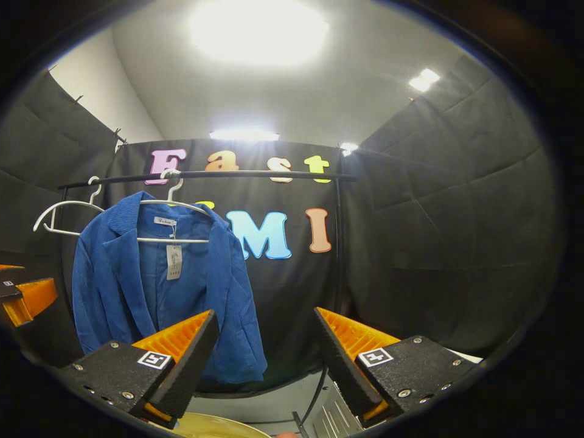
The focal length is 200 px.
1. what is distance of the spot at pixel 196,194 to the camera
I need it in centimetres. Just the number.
107.4
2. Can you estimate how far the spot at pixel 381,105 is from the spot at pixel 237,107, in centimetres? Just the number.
209.0
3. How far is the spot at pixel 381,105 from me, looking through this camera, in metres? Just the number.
2.203
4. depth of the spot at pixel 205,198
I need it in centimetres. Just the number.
107.5
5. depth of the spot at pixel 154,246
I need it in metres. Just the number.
0.343
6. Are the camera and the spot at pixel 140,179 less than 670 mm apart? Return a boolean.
True
